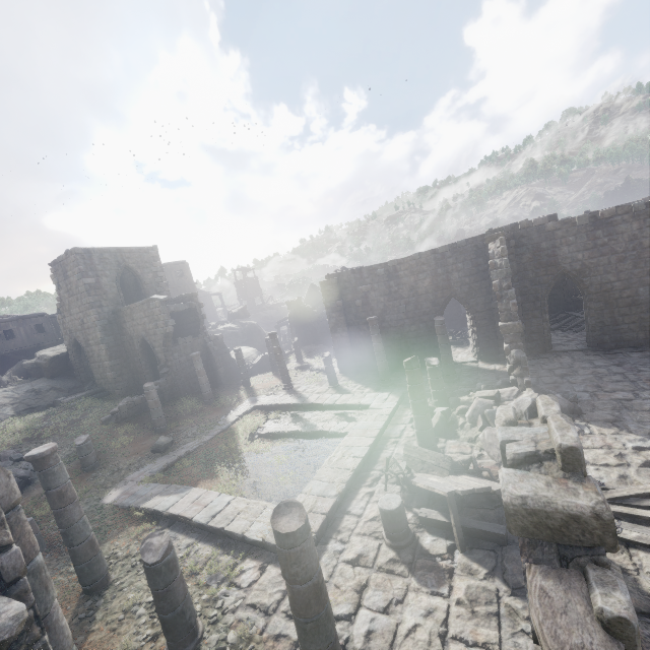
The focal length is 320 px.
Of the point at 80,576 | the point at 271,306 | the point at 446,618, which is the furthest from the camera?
the point at 271,306

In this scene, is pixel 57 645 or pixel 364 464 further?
pixel 364 464

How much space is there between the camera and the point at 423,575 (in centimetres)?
669

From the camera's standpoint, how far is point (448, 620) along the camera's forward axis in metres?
5.76

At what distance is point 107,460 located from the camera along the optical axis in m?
15.0

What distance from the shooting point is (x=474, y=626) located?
5.56 metres

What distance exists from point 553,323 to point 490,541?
19.7 m

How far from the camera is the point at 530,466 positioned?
320 centimetres

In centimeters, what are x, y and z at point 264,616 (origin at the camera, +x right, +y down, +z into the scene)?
(-123, 595, 662)

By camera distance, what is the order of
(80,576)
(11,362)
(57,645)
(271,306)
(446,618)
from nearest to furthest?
(57,645)
(446,618)
(80,576)
(11,362)
(271,306)

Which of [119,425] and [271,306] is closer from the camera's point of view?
[119,425]

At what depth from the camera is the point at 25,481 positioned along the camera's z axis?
13.5 metres

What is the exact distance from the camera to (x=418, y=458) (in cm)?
1002

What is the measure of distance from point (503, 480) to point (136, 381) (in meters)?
25.7

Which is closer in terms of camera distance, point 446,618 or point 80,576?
point 446,618

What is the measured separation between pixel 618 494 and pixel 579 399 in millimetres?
5739

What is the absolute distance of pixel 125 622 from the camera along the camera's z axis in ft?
23.1

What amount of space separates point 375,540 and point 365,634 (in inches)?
82.2

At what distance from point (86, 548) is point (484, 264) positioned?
760 inches

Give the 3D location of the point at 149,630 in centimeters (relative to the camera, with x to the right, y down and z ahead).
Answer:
(-364, 634, 675)

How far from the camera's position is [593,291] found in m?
15.6

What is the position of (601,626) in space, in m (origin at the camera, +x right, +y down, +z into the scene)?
(1.94, 2.11, 2.28)

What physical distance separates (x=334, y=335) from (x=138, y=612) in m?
16.7
